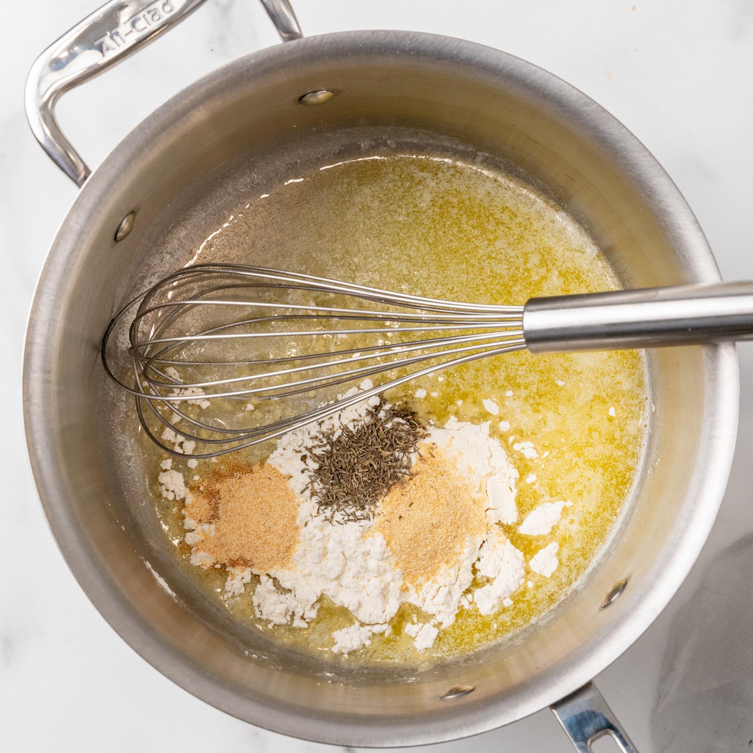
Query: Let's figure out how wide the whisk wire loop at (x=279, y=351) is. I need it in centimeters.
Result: Probably around 6.3 cm.
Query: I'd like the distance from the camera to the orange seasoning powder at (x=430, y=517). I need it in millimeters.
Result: Roughly 351 mm.
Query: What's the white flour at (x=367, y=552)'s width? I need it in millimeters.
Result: 137 mm
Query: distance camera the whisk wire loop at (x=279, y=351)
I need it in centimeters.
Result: 37.6 cm from the camera.
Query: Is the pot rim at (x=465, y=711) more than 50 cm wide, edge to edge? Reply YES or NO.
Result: NO
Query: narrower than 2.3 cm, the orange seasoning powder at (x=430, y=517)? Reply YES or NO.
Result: NO
